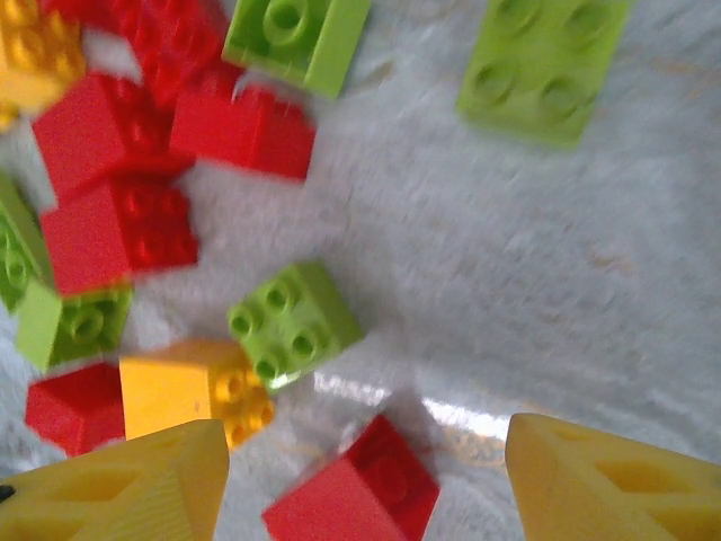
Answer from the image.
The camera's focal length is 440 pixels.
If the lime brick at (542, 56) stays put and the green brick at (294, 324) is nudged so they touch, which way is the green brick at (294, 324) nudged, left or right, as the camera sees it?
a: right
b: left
a: right
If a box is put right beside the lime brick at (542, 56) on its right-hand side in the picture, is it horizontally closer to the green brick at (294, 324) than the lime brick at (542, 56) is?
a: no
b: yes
a: no
